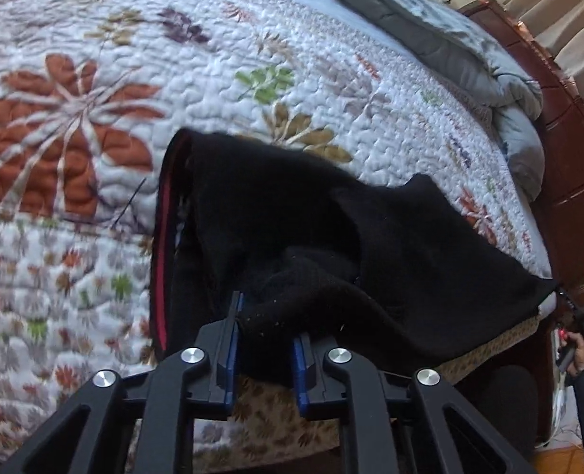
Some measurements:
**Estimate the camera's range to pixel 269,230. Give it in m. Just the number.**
0.195

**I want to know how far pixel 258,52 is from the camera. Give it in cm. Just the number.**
32.1

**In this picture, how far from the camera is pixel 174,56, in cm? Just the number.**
24.1

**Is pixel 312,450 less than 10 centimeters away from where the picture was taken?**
no

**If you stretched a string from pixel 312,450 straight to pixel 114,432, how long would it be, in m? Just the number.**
0.177

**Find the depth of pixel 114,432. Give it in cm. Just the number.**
5.0

